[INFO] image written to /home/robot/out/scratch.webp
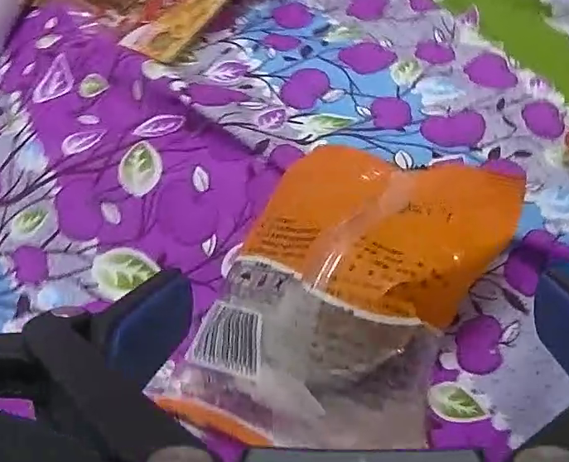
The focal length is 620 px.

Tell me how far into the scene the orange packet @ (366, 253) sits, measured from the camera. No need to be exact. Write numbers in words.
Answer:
eighteen centimetres
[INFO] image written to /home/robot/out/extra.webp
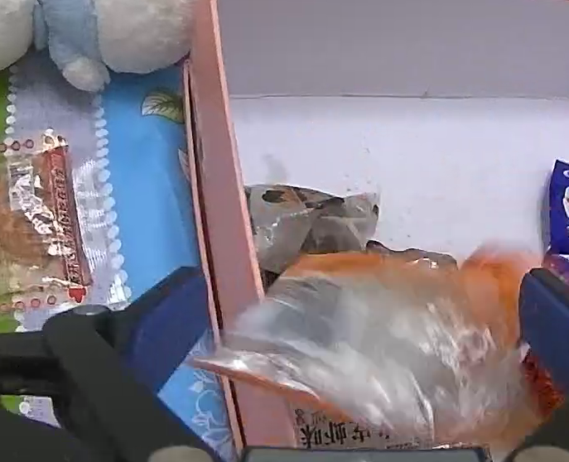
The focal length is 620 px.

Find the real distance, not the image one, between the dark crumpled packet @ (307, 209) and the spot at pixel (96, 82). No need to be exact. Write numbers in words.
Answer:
sixteen centimetres
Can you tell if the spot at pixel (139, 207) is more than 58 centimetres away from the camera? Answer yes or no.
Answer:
no
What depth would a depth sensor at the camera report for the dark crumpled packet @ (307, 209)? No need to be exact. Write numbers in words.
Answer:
thirty-one centimetres
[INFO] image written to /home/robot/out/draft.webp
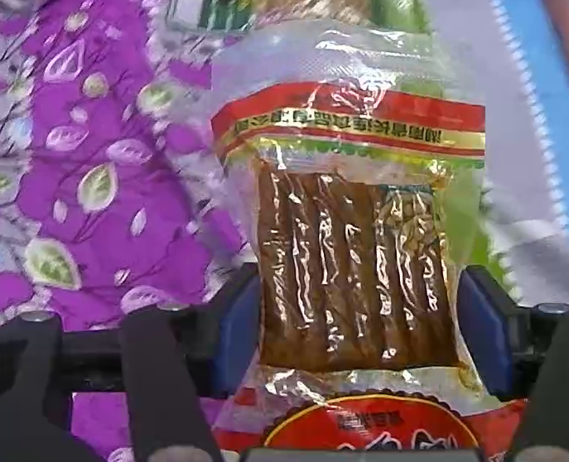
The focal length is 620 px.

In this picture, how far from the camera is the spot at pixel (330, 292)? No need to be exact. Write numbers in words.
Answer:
fifteen centimetres
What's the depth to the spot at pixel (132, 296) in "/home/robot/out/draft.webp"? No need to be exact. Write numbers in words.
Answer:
twenty-eight centimetres
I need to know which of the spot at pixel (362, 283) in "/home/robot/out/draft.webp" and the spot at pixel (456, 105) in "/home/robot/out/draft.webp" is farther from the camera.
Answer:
the spot at pixel (456, 105) in "/home/robot/out/draft.webp"
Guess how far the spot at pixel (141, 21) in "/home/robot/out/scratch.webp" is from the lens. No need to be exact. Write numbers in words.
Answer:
thirty centimetres
